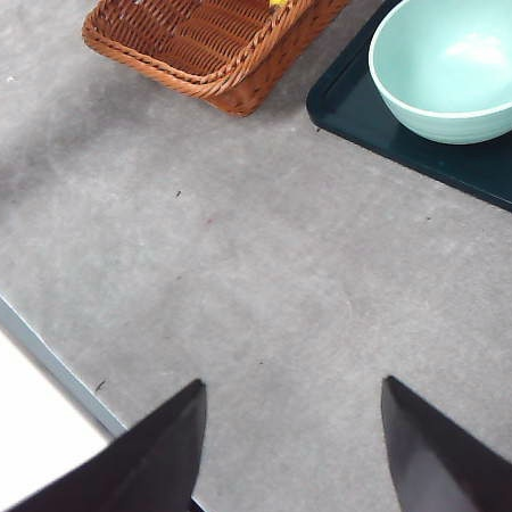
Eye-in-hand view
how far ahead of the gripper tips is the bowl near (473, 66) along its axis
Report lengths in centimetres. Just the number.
28.8

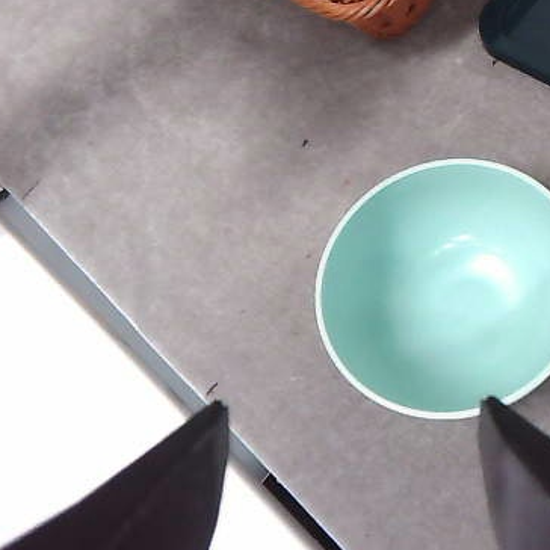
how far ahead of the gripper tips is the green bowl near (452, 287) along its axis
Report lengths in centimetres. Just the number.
21.9

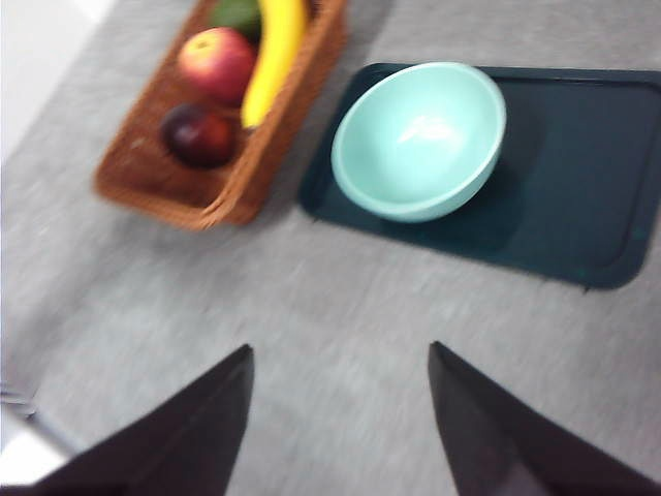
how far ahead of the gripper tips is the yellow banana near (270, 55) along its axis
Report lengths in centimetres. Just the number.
37.7

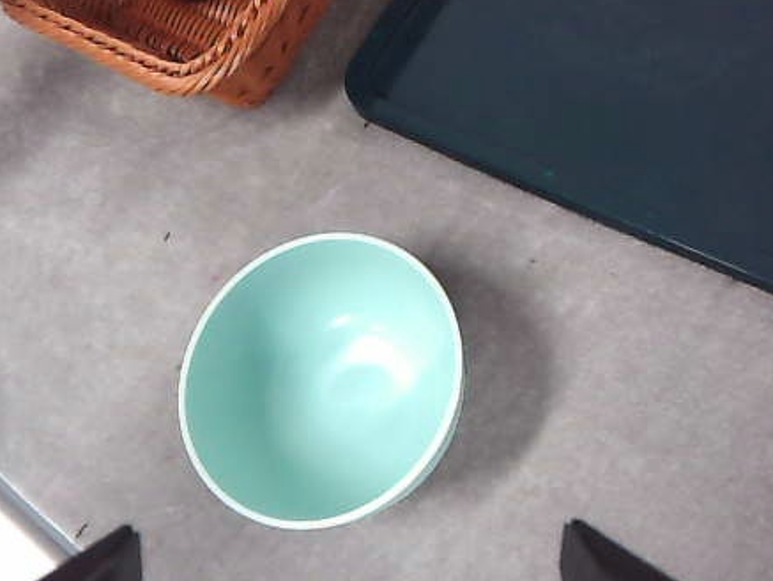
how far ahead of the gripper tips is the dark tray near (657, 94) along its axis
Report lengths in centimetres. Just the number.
26.6

